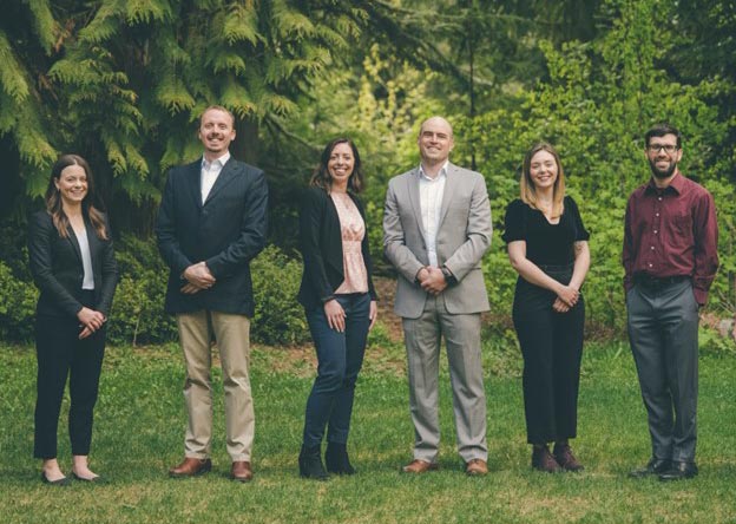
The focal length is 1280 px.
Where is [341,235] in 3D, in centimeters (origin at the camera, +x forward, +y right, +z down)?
(767, -16, -16)

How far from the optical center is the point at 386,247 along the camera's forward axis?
7.93m

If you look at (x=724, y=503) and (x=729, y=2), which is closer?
(x=724, y=503)

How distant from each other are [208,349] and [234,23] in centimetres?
524

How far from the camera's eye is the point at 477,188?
789 cm

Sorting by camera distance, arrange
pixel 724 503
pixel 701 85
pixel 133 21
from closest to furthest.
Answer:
pixel 724 503, pixel 133 21, pixel 701 85

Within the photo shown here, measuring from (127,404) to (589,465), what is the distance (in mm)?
4303

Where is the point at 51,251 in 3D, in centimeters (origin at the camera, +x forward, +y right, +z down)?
(753, -186, -6)

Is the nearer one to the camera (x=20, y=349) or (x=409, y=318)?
(x=409, y=318)

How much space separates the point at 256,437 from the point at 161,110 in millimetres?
4337

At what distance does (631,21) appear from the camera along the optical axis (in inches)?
557

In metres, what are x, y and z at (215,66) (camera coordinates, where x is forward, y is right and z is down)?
(12.17, -1.45, -1.86)

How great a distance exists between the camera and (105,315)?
758 centimetres

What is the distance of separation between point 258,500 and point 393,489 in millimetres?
803

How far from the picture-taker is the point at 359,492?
283 inches

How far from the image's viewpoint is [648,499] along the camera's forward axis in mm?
6988

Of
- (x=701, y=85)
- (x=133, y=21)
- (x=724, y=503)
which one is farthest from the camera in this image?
(x=701, y=85)

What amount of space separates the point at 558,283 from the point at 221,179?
2.12m

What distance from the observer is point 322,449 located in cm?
879

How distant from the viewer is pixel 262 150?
17375 mm

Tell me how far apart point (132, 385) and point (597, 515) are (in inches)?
228

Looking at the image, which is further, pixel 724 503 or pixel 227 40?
pixel 227 40

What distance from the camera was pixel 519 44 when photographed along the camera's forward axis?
2022 centimetres
